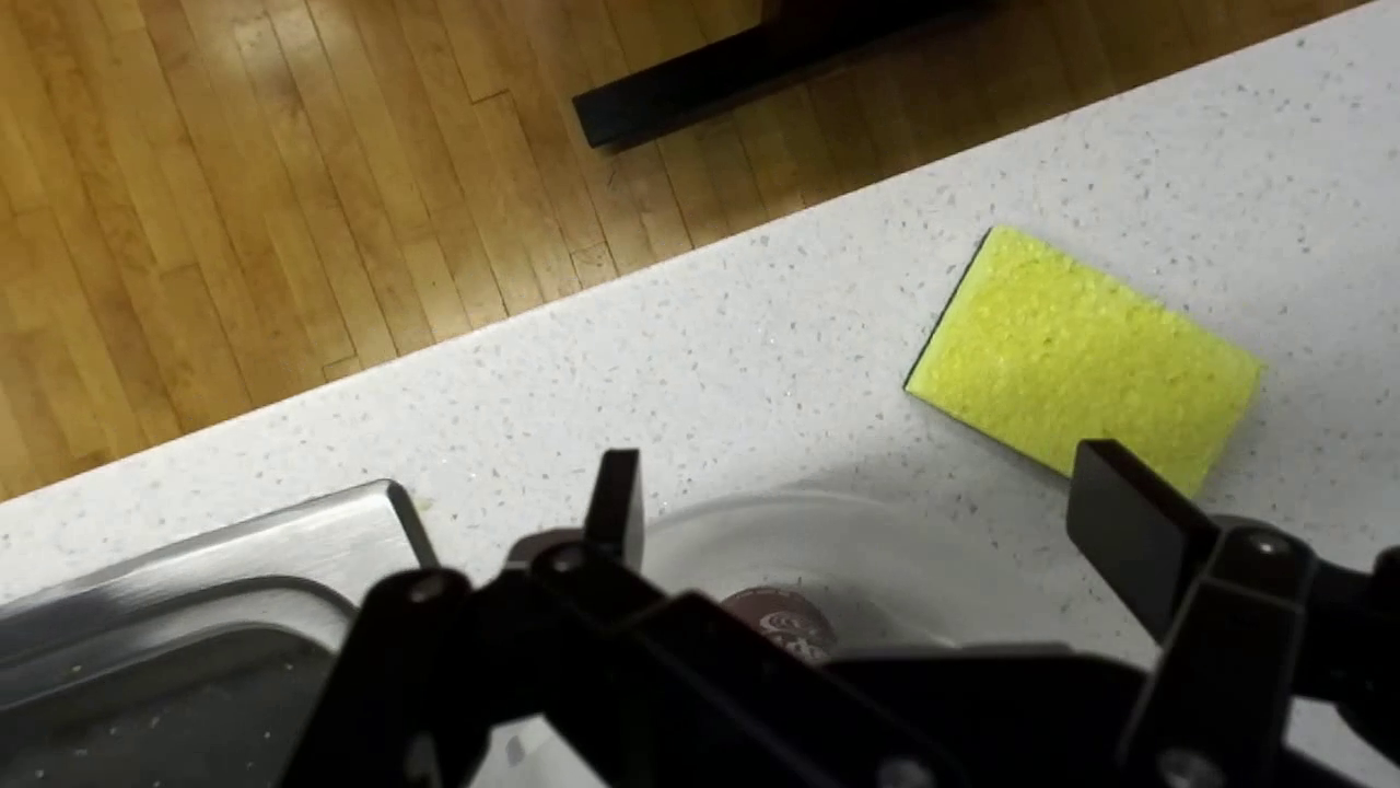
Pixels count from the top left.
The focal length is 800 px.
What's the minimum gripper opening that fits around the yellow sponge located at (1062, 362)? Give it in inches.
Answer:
Probably around 2.8 inches.
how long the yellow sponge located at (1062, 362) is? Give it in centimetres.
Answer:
Around 11.4 centimetres long.
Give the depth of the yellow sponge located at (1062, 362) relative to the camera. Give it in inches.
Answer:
The depth is 11.7 inches.
